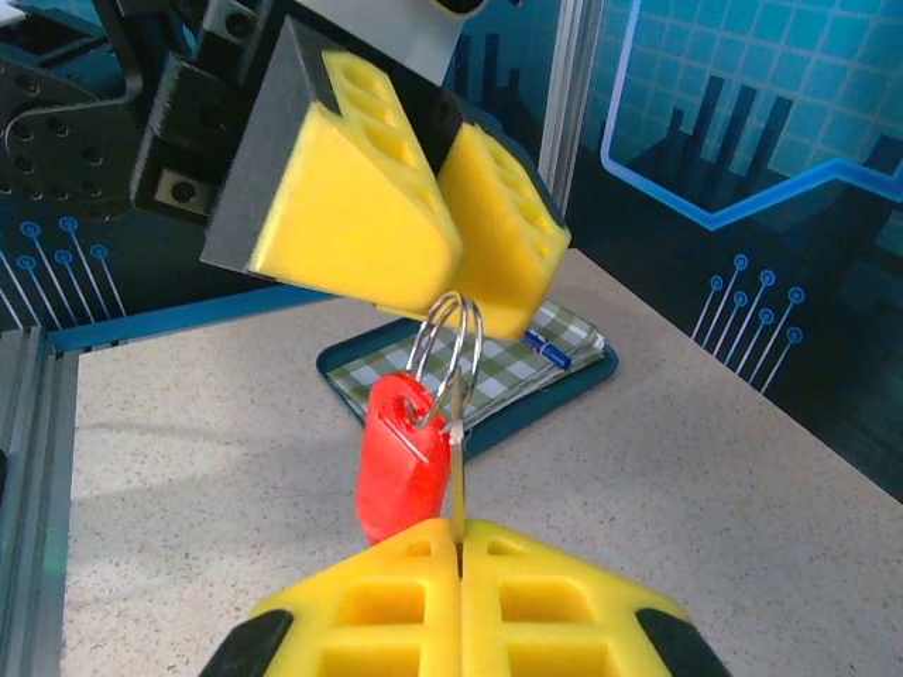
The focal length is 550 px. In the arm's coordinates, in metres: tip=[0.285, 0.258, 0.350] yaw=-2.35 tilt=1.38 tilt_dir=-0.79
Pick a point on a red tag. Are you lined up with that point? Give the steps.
Red tag: at (402, 480)
Spot straight below the gripper: (461, 549)
Error right in the picture ≈ -0.011 m
Error up in the picture ≈ 0.013 m
Picture right, in the arm's axes = (cos(yaw), sin(yaw)) = (cos(-2.35), sin(-2.35)) = (-0.703, -0.711)
Picture up, in the arm's axes = (-sin(yaw), cos(yaw)) = (0.711, -0.703)
Move = error right × picture right + error up × picture up = -0.011 × (-0.703, -0.711) + 0.013 × (0.711, -0.703) = (0.017, -0.001) m
New position = tip + move = (0.285, 0.258) + (0.017, -0.001) = (0.302, 0.257) m
Length of the move = √(0.017² + (-0.001)²) = 0.017 m
Lined up (within 0.02 m)? 0.017 < 0.02, so yes
